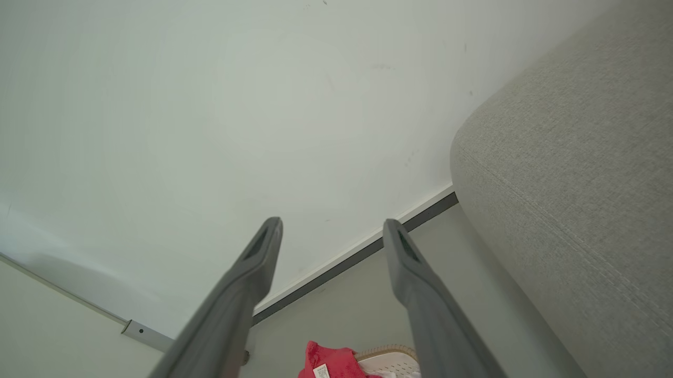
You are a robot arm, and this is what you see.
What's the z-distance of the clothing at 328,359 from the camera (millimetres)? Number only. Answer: 474
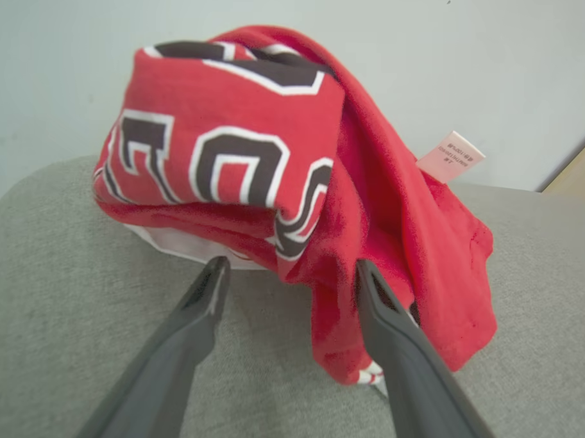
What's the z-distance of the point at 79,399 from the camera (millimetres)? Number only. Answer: 102
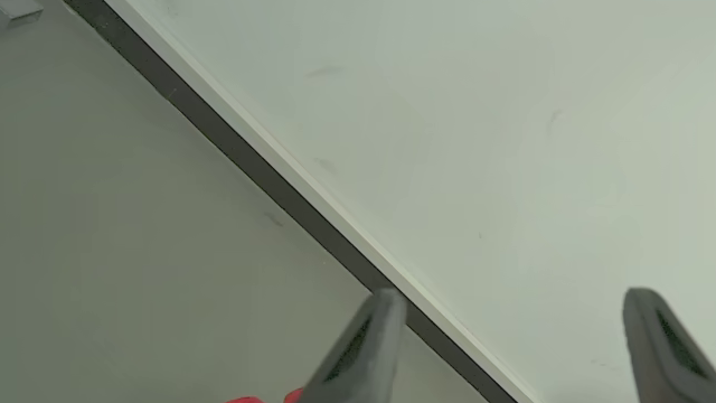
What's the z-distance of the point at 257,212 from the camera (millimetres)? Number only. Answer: 775
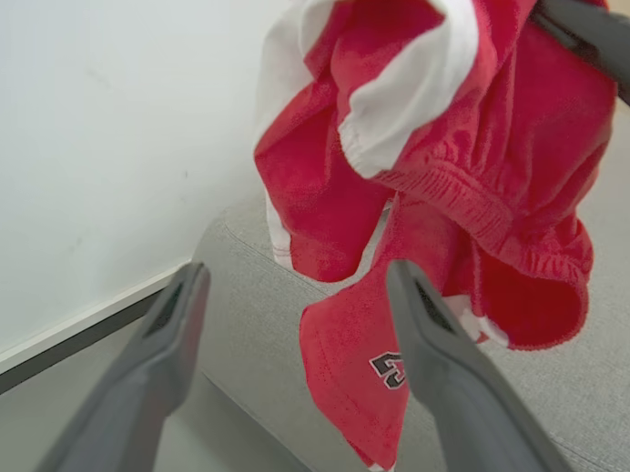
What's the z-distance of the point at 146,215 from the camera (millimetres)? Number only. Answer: 722
